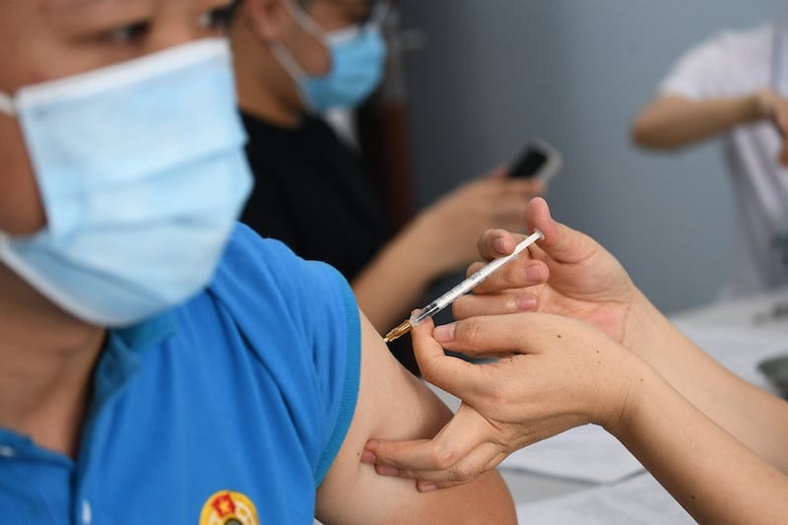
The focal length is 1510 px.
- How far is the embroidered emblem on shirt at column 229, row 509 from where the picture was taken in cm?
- Seen from the camera, the embroidered emblem on shirt at column 229, row 509 lies at a depth of 136 centimeters.
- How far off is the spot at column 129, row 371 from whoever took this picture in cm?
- From where the picture was taken, the spot at column 129, row 371 is about 132 centimeters away.
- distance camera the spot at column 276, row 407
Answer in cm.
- Looking through the camera, the spot at column 276, row 407 is about 142 centimeters away.
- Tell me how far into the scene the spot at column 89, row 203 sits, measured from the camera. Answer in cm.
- The spot at column 89, row 203 sits 121 centimeters from the camera.
